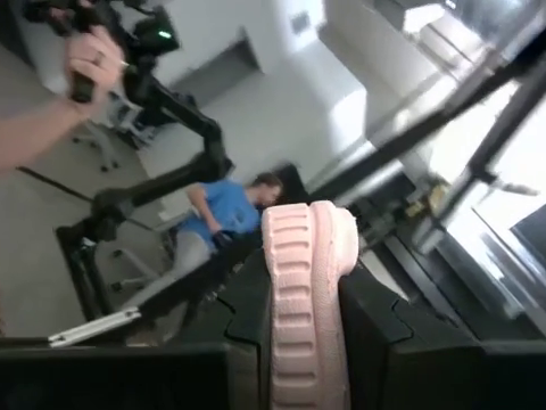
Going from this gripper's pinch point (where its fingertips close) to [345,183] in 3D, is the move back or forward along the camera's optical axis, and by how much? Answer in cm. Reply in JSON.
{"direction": "forward", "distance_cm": 53.4}

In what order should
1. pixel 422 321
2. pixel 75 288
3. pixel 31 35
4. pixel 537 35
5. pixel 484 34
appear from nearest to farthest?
pixel 422 321, pixel 537 35, pixel 75 288, pixel 484 34, pixel 31 35

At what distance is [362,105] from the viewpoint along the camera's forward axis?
11.980 feet

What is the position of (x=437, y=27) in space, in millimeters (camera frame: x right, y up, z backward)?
(1017, 1095, -2284)

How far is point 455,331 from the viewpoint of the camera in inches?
2.49

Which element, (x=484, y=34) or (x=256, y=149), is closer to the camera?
(x=484, y=34)

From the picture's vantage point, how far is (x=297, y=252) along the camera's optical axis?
9.1 cm

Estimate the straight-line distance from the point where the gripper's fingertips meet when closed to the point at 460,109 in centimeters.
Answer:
65.7

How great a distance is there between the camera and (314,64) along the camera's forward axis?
3672 millimetres

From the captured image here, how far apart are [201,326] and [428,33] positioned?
9.207ft

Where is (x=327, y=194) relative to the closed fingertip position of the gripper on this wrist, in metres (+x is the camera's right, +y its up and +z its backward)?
(0.083, 0.037, -0.526)

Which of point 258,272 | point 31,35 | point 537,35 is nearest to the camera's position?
point 258,272

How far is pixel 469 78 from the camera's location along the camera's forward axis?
2.047 ft

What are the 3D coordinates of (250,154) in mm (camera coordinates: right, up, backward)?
(-217, 491, -3601)

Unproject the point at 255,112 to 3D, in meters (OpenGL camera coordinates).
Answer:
(-0.176, 0.915, -3.658)

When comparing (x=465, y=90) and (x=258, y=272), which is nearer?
(x=258, y=272)

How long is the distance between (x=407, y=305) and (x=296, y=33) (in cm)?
392.2

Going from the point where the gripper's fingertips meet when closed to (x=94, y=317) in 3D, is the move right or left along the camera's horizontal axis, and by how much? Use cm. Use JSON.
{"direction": "left", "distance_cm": 36.8}

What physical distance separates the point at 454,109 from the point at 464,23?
1313mm

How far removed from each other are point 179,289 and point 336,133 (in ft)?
10.56

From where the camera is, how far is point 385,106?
11.528 feet

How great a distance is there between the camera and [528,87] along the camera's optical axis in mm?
1266

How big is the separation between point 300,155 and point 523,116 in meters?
2.41

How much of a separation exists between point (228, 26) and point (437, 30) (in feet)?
5.93

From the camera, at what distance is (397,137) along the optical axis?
0.66 meters

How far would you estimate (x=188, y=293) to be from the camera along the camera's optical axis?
70.1 cm
